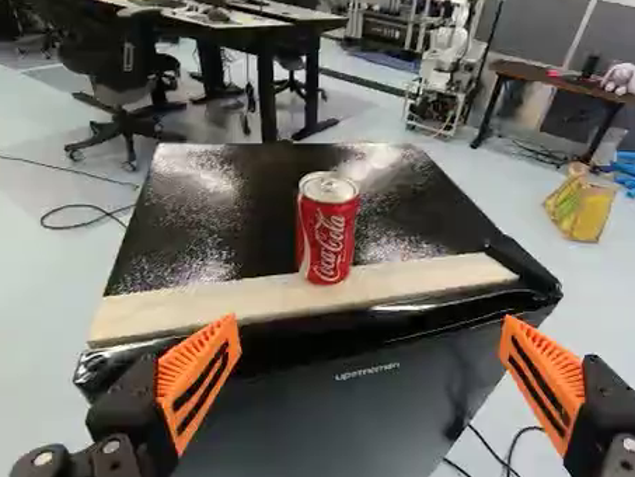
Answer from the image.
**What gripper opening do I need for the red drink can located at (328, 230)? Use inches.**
2.1 in.

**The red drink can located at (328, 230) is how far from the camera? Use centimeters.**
30.9 cm.

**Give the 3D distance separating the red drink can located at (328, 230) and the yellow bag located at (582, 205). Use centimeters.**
206.6 cm.

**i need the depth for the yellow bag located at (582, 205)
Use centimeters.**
191.3 cm.

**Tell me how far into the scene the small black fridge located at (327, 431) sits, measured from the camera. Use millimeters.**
426 mm.

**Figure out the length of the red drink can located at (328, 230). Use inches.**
4.4 in.

